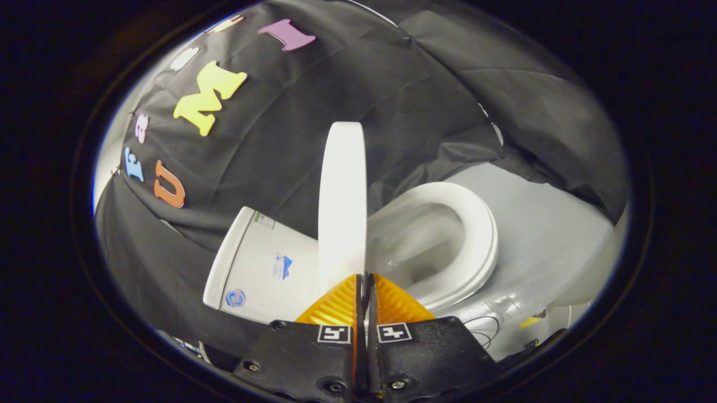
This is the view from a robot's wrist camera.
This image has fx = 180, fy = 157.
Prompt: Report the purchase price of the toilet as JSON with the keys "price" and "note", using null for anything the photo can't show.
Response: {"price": null, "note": "The price can't be told from the photo."}

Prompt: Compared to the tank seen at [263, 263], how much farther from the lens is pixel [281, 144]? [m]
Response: Approx. 0.375 m

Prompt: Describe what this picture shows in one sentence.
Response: A fisheye view shows a gripper with orange fingers at a white toilet with its lid up, in front of a dark sheet with colourful letters on it.

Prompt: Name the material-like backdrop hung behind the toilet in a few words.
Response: Dark, wrinkled fabric-like sheeting

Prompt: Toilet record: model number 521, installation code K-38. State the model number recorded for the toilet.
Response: Model number 521

